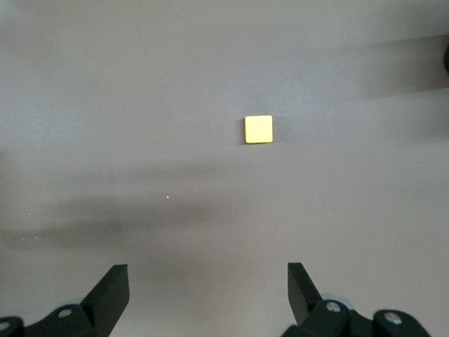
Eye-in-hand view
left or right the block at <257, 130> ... right
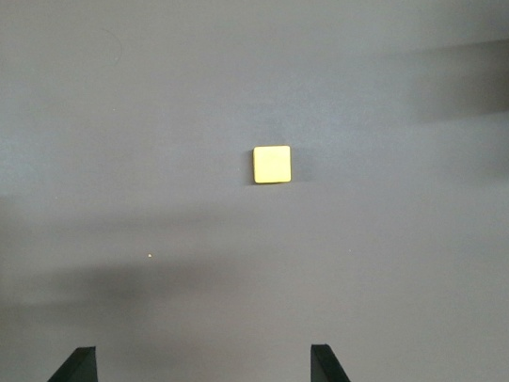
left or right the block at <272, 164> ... right
